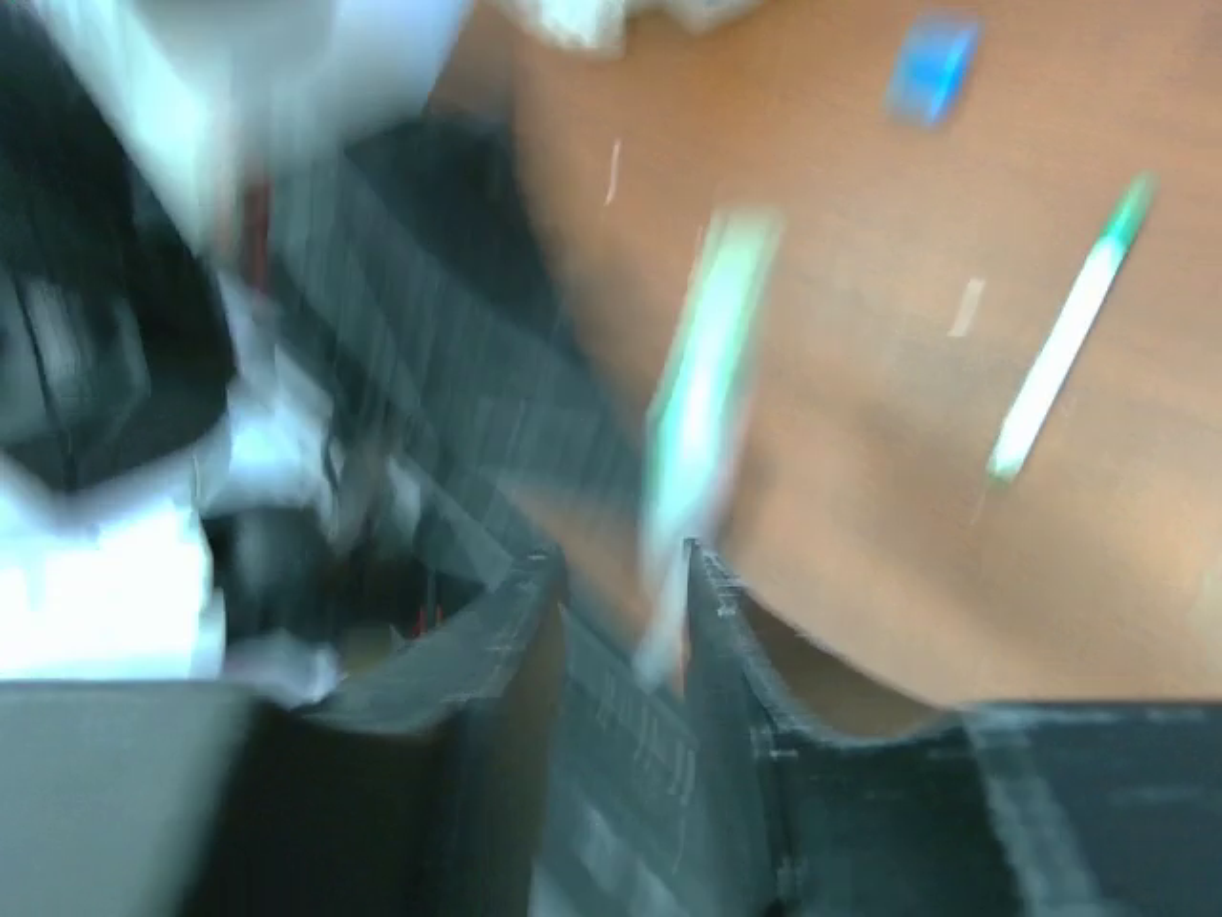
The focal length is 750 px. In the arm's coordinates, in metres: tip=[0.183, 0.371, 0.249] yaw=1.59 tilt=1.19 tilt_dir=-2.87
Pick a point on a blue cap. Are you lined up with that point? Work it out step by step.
Blue cap: pixel (934, 65)
Going straight down, the gripper lands at: (894, 610)
Offset right in the image ≈ 0.045 m
Offset up in the image ≈ 0.258 m
Image right, in the arm's axes = (cos(yaw), sin(yaw)) = (cos(1.59), sin(1.59)) = (-0.019, 1.000)
Image up, in the arm's axes = (-sin(yaw), cos(yaw)) = (-1.000, -0.019)
Move = offset right × image right + offset up × image up = 0.045 × (-0.019, 1.000) + 0.258 × (-1.000, -0.019) = (-0.259, 0.040) m
New position = tip + move = (0.183, 0.371) + (-0.259, 0.040) = (-0.076, 0.411) m
Length of the move = √((-0.259)² + 0.040²) = 0.262 m
Lined up (within 0.02 m)? 0.262 ≥ 0.02, so no
